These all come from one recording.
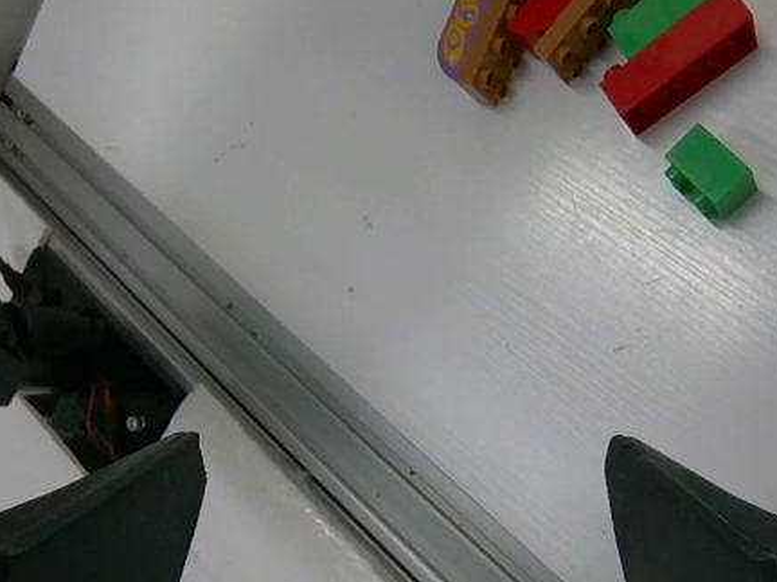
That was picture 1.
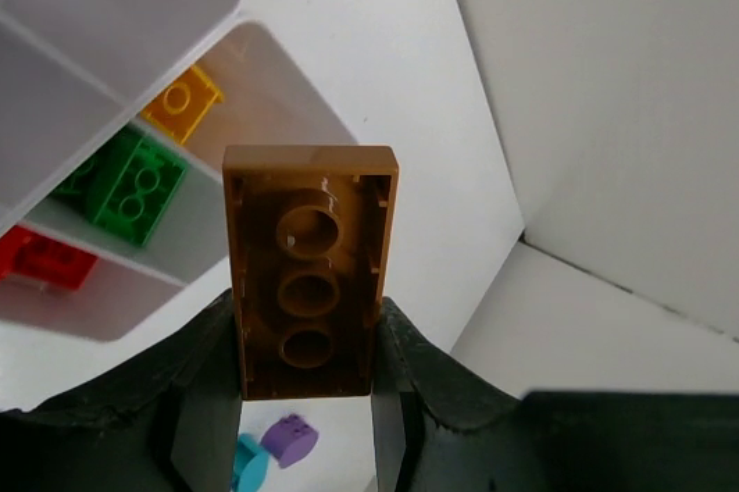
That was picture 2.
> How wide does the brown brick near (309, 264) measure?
0.03 m
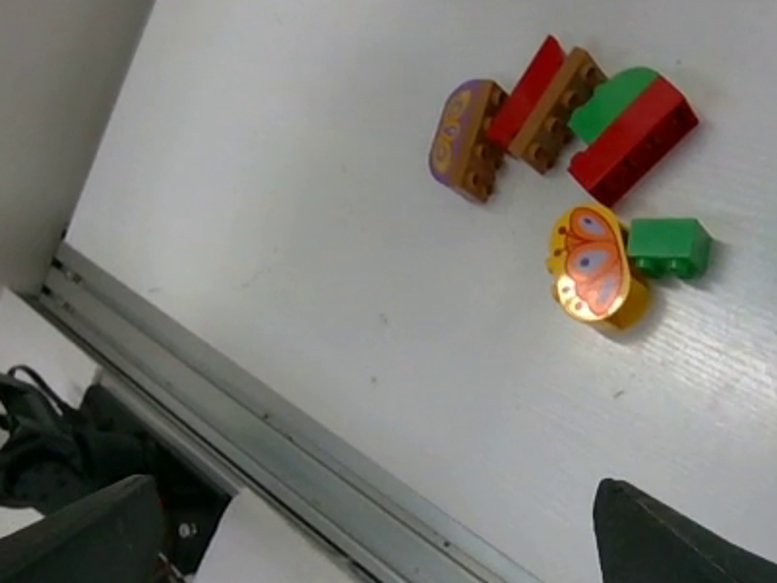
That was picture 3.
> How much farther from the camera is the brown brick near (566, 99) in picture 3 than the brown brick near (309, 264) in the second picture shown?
0.29 m
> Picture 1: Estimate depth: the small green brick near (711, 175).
0.29 m
